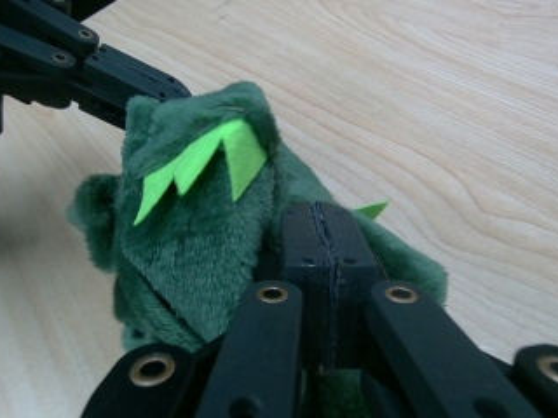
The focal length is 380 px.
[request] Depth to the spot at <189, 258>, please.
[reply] roughly 99 millimeters
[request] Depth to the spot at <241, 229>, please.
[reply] roughly 97 millimeters
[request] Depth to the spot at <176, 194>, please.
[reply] roughly 104 millimeters
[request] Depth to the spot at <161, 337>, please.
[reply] roughly 103 millimeters
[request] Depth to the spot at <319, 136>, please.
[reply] roughly 231 millimeters
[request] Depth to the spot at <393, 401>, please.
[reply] roughly 61 millimeters
